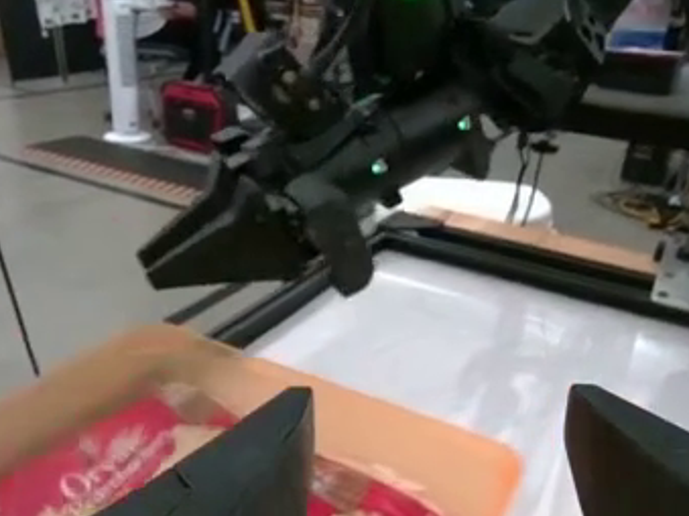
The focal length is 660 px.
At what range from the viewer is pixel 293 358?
522 mm

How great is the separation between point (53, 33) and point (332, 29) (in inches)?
244.19

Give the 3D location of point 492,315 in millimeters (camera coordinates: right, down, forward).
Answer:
(138, 54, 602)

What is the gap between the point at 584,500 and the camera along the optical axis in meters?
0.091

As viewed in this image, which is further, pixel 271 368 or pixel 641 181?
pixel 641 181

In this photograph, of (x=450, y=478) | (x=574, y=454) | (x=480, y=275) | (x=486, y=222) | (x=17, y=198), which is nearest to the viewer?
(x=574, y=454)

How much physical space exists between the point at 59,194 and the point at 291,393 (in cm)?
372.5

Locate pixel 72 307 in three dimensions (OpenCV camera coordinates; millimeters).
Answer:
(-968, 182, 2383)

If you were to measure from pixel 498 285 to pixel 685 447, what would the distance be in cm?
60.1

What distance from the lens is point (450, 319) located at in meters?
0.590

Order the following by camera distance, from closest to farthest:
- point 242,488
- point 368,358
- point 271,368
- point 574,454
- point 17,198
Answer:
point 242,488 < point 574,454 < point 271,368 < point 368,358 < point 17,198

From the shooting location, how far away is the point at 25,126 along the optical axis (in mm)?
4759

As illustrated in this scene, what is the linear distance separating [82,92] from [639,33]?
5342mm

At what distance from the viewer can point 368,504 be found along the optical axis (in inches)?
13.46

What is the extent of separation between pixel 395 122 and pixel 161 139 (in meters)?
4.440

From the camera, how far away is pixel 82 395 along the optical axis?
15.09 inches

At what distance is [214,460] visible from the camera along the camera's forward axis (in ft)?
0.250

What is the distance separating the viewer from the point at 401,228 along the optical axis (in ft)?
2.474

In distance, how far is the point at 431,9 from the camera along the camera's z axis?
34.9 centimetres

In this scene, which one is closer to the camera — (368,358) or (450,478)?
(450,478)

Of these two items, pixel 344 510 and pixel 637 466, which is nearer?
pixel 637 466

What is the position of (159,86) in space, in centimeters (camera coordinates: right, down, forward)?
(-130.1, -120.5, 481.8)

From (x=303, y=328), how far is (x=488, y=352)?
159 mm
